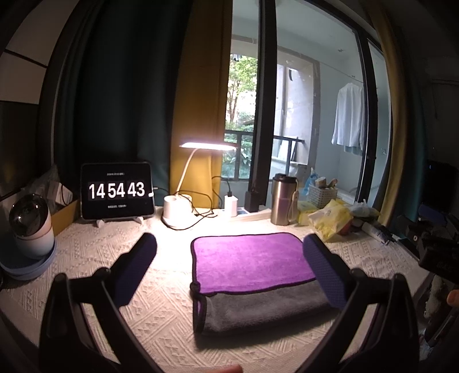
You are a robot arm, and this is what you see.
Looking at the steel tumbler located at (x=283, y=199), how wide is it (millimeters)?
84 mm
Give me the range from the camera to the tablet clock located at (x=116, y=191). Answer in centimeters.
47.3 cm
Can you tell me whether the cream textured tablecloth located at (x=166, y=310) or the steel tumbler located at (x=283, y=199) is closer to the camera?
The cream textured tablecloth
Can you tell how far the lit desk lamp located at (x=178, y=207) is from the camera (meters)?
0.524 m
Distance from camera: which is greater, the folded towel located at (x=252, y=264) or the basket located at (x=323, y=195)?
The basket
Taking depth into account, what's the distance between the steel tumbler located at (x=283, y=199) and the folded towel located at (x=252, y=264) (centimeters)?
25.5 cm
